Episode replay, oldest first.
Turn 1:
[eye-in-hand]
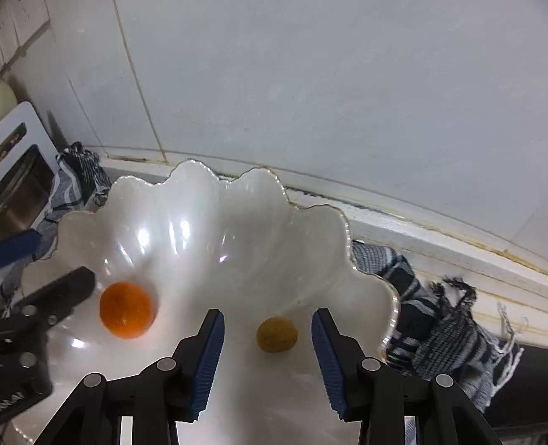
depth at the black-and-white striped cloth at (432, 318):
6 in
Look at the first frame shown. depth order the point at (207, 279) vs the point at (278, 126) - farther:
the point at (207, 279)
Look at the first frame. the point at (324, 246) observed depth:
7 in
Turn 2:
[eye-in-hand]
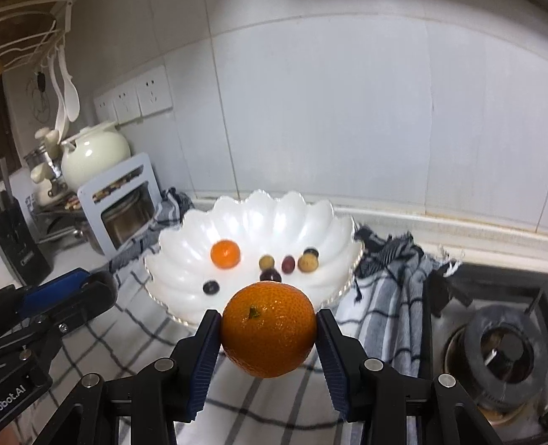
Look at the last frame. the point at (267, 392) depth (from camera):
8 in
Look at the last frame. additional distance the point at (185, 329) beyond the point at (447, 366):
4 in
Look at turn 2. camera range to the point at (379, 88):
12 in
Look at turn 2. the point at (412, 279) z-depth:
10 in
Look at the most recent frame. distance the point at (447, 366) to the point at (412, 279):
4 in
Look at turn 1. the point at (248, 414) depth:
5 in
